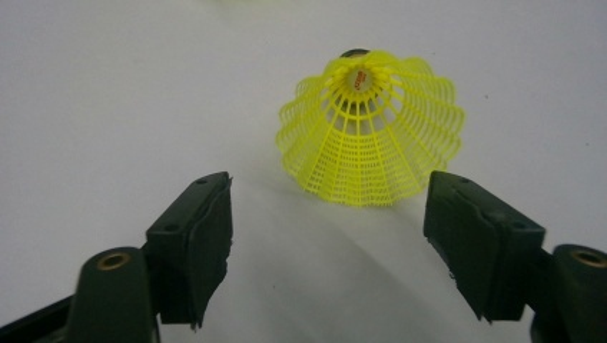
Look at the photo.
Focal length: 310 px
Depth reading at the spot at column 60, row 67?
=> 162 mm
Say whether the spot at column 27, row 169 is located less than 200 mm from the camera that shot this.
=> yes
Say the depth of the spot at column 65, row 117.
=> 145 mm
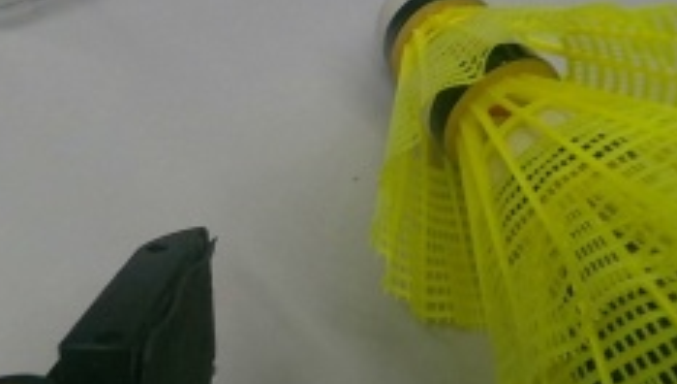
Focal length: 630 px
Depth reading at the spot at column 390, row 1?
=> 167 mm
Say whether the spot at column 507, row 45 is located less than 61 mm from the camera that shot this.
=> no
Say the depth of the spot at column 422, row 82.
=> 119 mm
